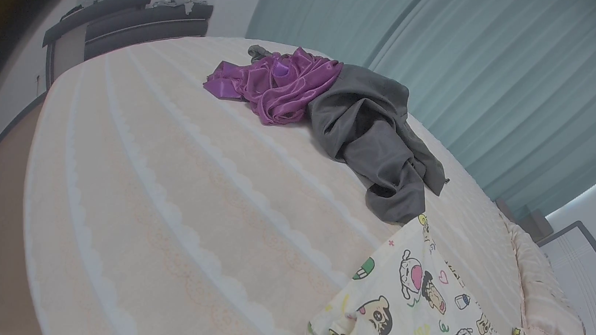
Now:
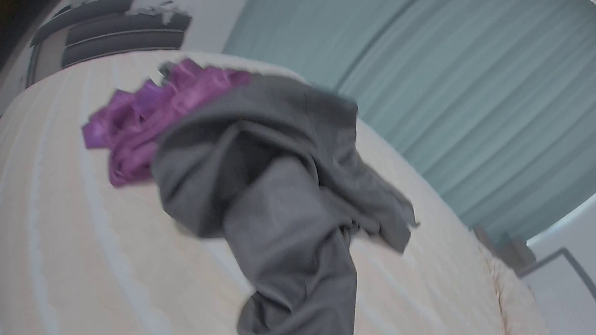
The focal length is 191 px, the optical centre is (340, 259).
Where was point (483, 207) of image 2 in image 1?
[504, 180]
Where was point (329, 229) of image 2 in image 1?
[408, 158]
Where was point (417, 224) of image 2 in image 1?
[447, 180]
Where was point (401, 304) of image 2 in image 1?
[442, 221]
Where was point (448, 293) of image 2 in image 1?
[472, 230]
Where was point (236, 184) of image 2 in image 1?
[355, 131]
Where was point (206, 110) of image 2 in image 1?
[345, 88]
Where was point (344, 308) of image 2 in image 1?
[421, 194]
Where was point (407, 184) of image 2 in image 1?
[436, 153]
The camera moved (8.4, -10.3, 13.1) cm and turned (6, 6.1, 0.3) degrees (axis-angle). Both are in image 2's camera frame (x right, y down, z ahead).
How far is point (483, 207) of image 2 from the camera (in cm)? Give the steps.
In image 1: (504, 180)
Lens distortion: too large to triangulate
Depth ≈ 112.1 cm
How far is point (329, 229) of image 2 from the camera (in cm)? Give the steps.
In image 1: (408, 158)
Lens distortion: too large to triangulate
Depth ≈ 15.6 cm
